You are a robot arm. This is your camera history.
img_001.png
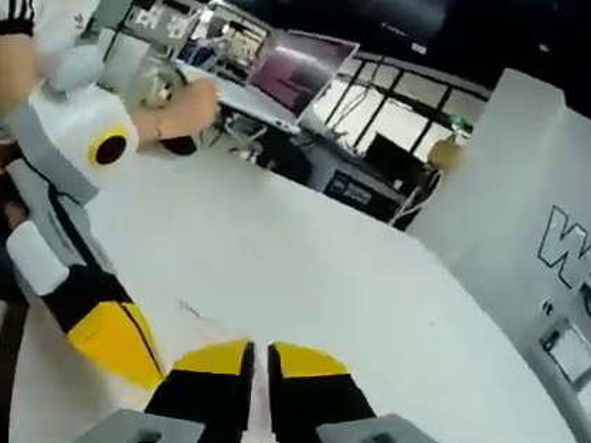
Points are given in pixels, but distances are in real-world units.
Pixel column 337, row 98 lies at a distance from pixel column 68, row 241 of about 5.497 m.
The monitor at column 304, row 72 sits 0.676 m from the camera.
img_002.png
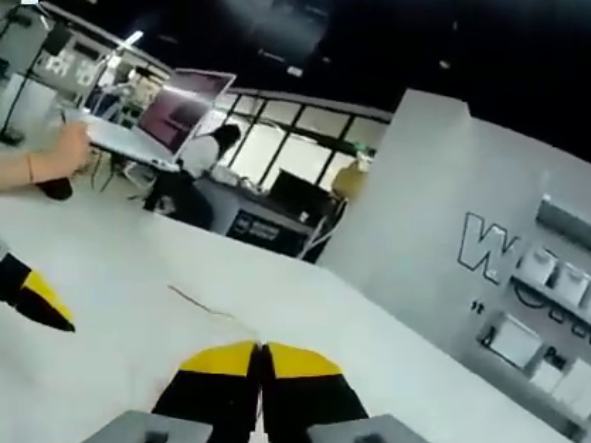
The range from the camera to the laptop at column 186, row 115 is 0.637 m.
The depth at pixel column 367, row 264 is 2.799 m.
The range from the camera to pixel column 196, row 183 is 2.456 m.
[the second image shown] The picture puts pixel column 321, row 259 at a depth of 3.049 m.
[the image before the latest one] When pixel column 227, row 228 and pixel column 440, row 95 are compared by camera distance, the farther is pixel column 440, row 95.
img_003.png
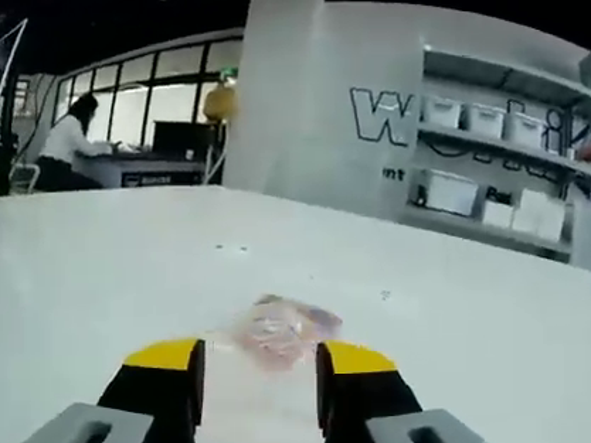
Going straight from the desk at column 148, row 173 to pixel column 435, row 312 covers 2.305 m.
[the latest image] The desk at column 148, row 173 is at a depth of 2.141 m.
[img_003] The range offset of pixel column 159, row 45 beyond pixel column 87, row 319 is 3.482 m.
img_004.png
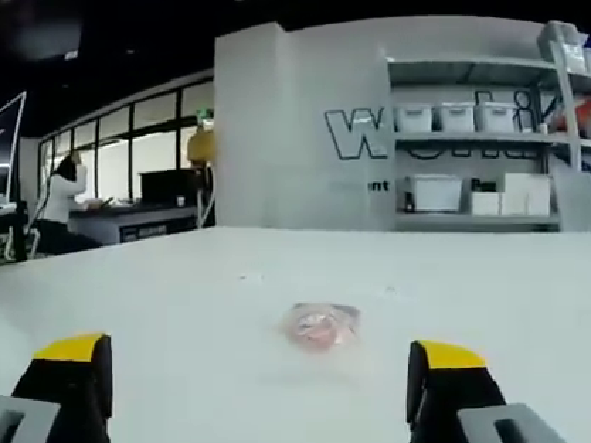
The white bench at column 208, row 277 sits 0.491 m from the camera.
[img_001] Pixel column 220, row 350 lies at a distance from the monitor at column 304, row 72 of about 0.712 m.
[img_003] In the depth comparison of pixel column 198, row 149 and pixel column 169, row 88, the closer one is pixel column 198, row 149.
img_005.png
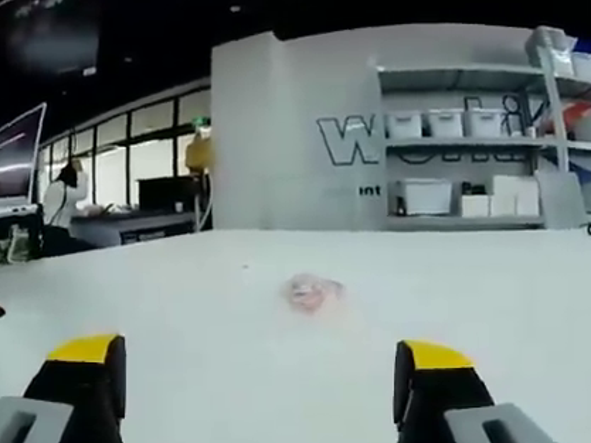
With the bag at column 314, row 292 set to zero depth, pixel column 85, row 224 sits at 1.610 m.
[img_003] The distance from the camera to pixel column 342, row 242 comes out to 0.581 m.
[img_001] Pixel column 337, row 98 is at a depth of 5.063 m.
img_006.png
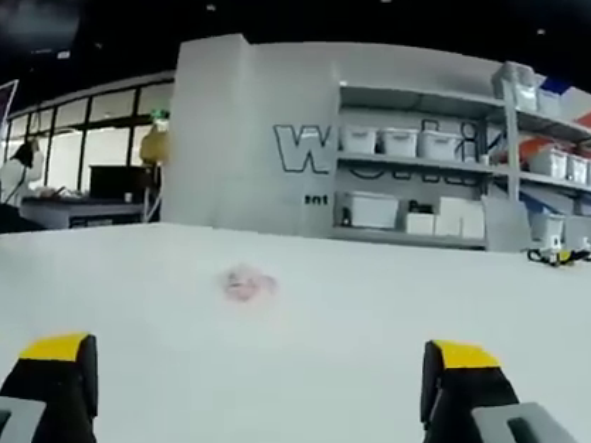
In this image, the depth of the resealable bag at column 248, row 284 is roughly 0.434 m.
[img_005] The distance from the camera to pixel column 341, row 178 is 1.433 m.
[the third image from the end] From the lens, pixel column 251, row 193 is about 2.747 m away.
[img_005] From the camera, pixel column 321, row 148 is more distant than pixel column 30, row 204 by 2.326 m.
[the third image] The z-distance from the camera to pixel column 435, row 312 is 0.315 m.
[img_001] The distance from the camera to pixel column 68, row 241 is 0.115 m.
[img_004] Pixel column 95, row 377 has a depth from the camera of 0.070 m.
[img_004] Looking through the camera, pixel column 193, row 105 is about 3.654 m away.
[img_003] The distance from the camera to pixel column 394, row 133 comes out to 2.420 m.
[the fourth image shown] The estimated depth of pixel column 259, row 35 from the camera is 2.562 m.
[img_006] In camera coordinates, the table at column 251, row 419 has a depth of 0.156 m.
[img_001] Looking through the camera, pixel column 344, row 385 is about 0.078 m away.
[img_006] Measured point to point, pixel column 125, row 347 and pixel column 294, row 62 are 3.096 m apart.
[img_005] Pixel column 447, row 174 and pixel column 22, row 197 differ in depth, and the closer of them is pixel column 22, row 197.
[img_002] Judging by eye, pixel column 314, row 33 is 0.550 m from the camera.
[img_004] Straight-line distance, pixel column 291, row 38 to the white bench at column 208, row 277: 2.927 m.
